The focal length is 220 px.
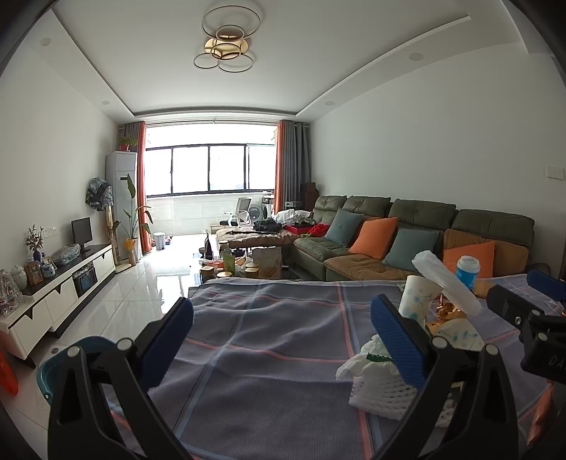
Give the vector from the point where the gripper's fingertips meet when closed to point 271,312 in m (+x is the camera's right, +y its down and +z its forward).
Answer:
(-0.020, 0.086, 0.195)

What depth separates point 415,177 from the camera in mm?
1791

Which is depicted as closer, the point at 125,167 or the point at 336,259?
the point at 336,259

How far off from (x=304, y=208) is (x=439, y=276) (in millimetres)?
3444

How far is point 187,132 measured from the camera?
367.6 cm

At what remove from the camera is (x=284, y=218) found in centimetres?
308.6

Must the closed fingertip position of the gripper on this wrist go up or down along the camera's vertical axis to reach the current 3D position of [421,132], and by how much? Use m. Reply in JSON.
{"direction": "up", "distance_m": 1.017}

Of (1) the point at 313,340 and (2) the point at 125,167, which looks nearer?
(1) the point at 313,340

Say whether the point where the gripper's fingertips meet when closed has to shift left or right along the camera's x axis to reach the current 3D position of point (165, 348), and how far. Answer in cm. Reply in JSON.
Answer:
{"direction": "left", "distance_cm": 4.7}

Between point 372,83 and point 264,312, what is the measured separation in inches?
110.24

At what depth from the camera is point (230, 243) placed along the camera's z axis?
6.962 ft

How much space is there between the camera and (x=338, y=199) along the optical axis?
276.2cm

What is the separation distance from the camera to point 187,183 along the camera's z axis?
443.8cm

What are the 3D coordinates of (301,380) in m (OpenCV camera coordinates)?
(0.019, 0.155, 0.195)

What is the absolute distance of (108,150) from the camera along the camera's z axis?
7.795 ft

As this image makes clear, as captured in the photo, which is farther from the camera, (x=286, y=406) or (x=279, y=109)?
(x=279, y=109)

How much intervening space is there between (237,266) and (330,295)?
2.915ft

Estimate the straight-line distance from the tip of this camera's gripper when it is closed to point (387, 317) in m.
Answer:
0.065

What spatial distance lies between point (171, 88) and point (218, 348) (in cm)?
306.7

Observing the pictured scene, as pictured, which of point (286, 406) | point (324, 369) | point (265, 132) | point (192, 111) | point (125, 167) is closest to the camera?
point (286, 406)

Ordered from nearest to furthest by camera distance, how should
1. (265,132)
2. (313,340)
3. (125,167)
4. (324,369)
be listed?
1. (324,369)
2. (313,340)
3. (125,167)
4. (265,132)

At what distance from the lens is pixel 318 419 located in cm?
14.3

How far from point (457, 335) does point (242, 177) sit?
5043 mm

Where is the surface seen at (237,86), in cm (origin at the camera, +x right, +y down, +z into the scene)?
(-61.6, -194.3, 231.7)

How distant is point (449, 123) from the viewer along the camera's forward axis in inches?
51.29

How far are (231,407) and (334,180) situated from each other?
3.285m

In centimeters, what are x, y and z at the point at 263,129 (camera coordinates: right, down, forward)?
(-42.4, -212.3, 402.6)
